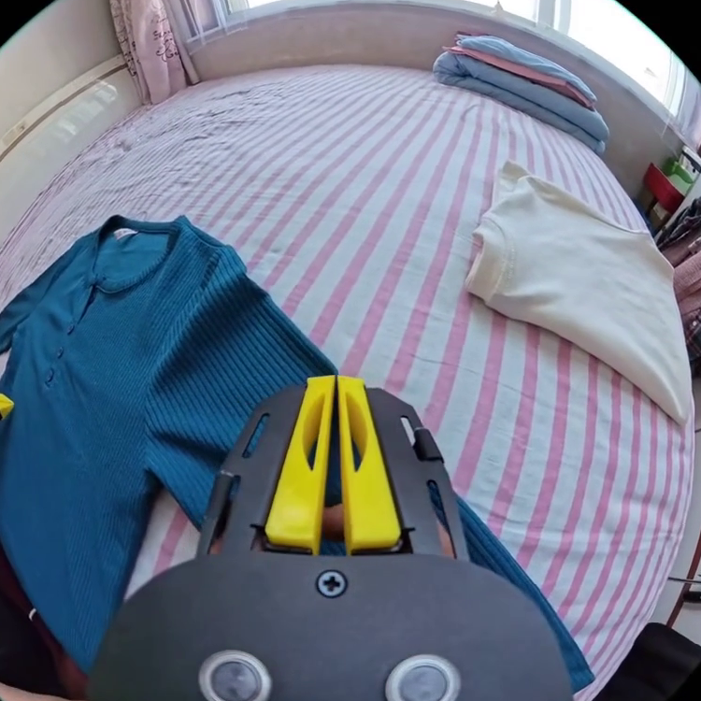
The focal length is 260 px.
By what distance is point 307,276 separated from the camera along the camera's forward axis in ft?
1.179

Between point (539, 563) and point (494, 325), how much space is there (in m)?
0.295

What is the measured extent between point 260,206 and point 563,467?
0.618m

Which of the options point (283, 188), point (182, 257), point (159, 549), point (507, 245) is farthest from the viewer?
point (283, 188)

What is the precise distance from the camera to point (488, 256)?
1.021 ft

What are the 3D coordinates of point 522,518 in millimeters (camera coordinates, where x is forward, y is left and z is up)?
(212, -191, -174)

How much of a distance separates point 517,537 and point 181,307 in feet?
1.711

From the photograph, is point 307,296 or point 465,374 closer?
point 465,374

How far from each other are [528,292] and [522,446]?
196mm

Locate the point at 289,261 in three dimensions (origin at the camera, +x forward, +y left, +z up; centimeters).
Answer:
(37.4, 8.9, 13.4)

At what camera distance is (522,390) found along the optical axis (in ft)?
0.912

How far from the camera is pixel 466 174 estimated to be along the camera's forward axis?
1.538 feet

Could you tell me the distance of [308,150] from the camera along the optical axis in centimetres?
52.5

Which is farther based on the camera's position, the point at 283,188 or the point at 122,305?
the point at 283,188

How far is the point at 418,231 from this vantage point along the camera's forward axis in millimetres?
392

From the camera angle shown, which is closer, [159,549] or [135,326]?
[159,549]

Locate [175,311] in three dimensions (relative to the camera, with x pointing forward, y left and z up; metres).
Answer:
(0.338, 0.259, 0.064)

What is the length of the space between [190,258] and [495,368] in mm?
490

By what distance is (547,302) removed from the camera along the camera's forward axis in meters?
0.298

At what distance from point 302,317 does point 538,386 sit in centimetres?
31.1

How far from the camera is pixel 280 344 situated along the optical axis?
0.299 m

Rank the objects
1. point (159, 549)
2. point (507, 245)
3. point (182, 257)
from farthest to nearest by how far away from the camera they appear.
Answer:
point (182, 257), point (507, 245), point (159, 549)

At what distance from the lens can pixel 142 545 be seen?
21.0 cm
